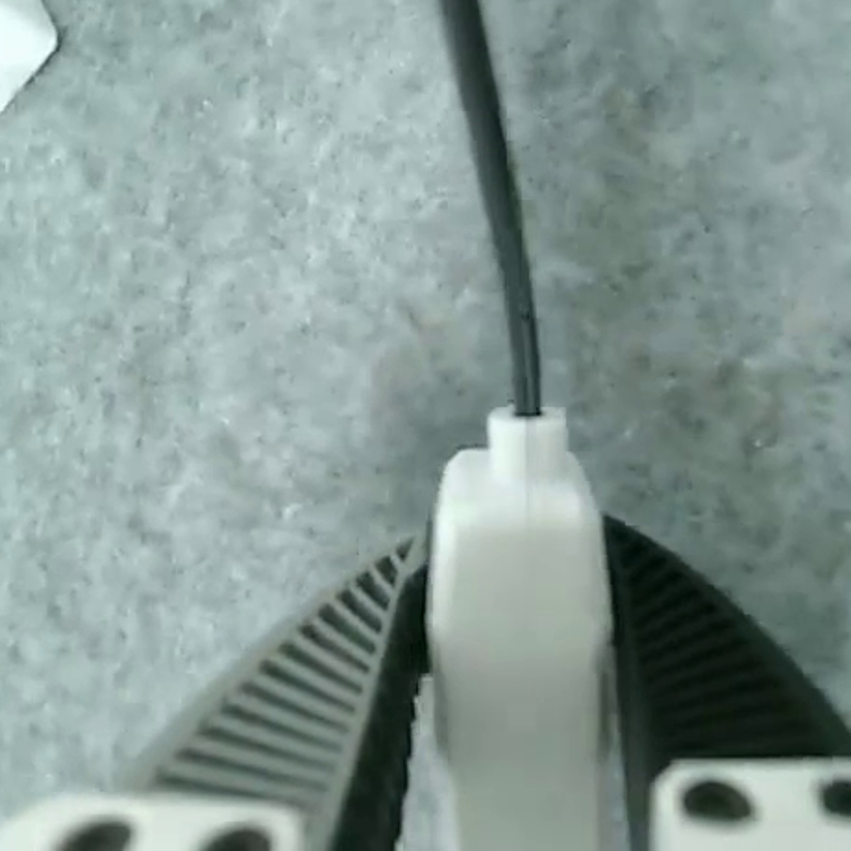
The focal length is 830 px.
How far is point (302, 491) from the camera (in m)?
0.168
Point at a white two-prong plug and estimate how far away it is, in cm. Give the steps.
Position in the image: (513, 489)
Opposite edges: (426, 629), (611, 629)
Span in pixels = 611 − 426 = 185 px
Physical span ≈ 2.3 cm
Distance from the camera = focal length × physical span ÷ span in pixels = 830 × 2.3 ÷ 185 = 10.3 cm
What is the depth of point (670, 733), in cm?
8.4
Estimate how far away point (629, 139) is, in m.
0.145
